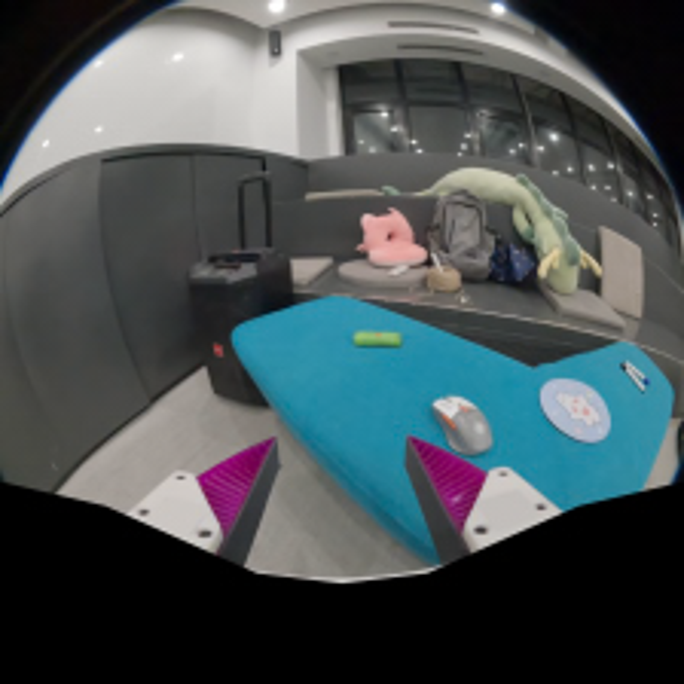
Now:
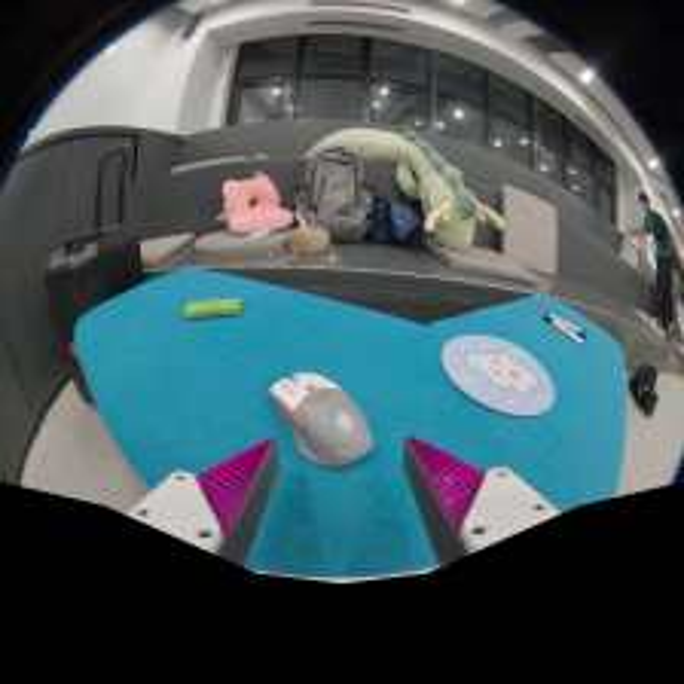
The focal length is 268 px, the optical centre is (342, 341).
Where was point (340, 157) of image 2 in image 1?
[465, 200]
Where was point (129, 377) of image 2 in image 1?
[315, 384]
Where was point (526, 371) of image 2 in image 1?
[594, 409]
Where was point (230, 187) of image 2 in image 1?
[368, 221]
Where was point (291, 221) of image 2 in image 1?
[425, 258]
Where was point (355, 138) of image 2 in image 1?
[474, 179]
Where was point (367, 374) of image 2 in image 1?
[492, 401]
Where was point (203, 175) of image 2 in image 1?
[338, 205]
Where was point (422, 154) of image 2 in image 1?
[533, 198]
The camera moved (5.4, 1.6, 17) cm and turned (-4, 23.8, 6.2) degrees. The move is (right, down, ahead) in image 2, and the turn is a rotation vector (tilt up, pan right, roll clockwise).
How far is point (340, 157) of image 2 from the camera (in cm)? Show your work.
Match in image 1: (465, 200)
Lens distortion: too large to triangulate
Depth by eye ≈ 96.5 cm
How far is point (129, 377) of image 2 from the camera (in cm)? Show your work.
Match in image 1: (315, 384)
Lens distortion: too large to triangulate
Depth by eye ≈ 28.5 cm
